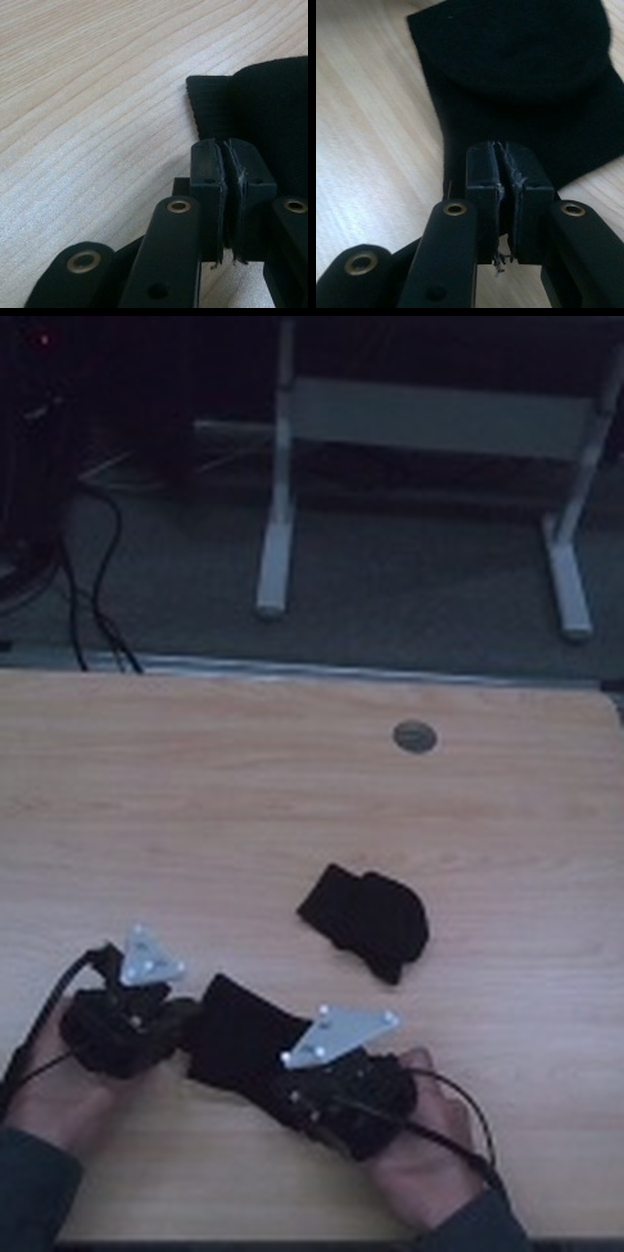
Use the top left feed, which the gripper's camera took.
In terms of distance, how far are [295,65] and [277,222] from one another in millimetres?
90

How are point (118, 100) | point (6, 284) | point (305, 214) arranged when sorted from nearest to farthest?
point (305, 214)
point (6, 284)
point (118, 100)

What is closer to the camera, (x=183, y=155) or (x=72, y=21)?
(x=183, y=155)

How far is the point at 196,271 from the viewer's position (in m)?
0.051

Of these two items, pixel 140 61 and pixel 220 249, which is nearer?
pixel 220 249

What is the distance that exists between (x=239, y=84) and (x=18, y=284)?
0.111m

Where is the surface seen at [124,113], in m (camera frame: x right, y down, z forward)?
(-0.013, -0.018, 0.128)

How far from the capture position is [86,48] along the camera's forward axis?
0.470ft

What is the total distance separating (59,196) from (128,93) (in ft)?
0.178

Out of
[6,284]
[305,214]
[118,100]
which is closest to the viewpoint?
[305,214]

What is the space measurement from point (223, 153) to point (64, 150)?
0.223 ft

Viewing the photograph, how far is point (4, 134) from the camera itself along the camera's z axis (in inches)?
5.01

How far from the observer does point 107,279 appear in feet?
0.185

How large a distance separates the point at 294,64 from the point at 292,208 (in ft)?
0.274

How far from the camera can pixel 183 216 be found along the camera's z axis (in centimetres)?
6.6

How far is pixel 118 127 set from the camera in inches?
4.95

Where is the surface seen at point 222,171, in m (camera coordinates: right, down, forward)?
(0.020, 0.005, 0.077)

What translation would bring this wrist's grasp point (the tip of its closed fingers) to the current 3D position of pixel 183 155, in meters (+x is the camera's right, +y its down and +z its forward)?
(-0.013, -0.007, 0.008)

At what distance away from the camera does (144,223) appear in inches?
4.30

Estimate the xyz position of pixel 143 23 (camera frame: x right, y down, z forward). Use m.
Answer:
(-0.005, -0.068, 0.148)

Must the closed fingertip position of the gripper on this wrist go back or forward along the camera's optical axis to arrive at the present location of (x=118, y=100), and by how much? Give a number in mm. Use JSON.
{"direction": "forward", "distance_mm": 20}

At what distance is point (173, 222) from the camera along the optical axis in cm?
6.4

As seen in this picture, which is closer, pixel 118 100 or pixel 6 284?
pixel 6 284

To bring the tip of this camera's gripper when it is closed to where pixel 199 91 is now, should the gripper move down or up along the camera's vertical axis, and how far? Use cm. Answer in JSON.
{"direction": "up", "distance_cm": 3.5}

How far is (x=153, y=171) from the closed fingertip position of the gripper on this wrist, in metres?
0.027

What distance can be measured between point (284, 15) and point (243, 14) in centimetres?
2.4

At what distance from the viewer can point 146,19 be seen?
0.488 feet
